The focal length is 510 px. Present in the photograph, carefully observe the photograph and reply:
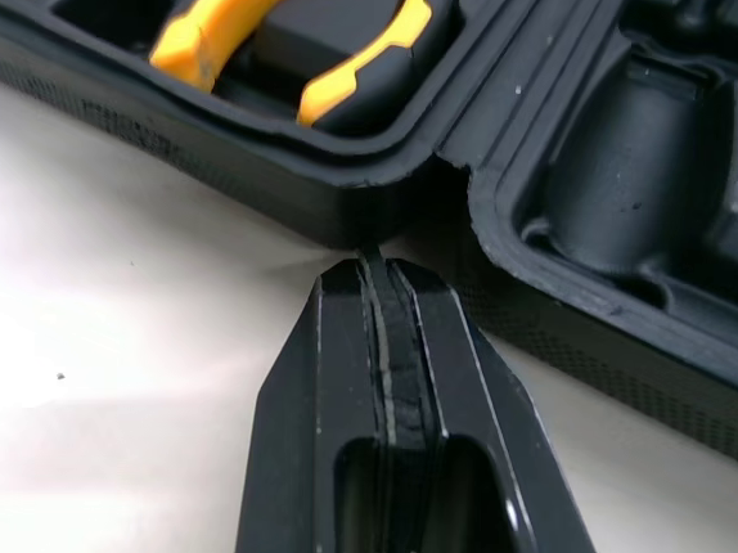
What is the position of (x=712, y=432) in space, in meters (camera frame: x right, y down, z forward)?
(0.053, 0.024, 0.078)

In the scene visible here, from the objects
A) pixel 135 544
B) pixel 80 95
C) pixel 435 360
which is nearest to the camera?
pixel 435 360

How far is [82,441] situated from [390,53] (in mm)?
93

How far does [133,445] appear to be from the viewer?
3.62 inches

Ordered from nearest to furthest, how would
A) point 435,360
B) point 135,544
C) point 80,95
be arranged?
point 435,360, point 135,544, point 80,95

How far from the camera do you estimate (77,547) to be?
8.4 centimetres

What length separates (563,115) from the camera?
9.2cm

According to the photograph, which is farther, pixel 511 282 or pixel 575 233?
pixel 575 233

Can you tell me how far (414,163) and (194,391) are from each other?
0.192 feet

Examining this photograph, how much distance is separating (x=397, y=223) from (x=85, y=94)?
0.07m

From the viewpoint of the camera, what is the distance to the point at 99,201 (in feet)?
0.39

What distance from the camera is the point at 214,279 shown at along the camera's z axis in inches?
4.17

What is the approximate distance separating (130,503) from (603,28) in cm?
13.2

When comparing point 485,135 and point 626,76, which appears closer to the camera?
point 485,135

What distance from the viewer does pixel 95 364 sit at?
3.93 inches

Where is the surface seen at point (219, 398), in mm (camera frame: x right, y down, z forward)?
(-28, 23, 95)

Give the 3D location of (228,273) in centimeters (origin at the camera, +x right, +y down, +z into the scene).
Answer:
(-3.0, -0.1, 10.7)

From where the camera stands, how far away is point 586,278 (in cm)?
7.3

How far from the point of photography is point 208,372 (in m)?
0.10

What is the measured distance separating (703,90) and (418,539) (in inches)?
4.92

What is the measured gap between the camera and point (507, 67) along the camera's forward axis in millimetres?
101

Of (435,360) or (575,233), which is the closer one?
(435,360)

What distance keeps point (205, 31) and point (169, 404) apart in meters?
0.07
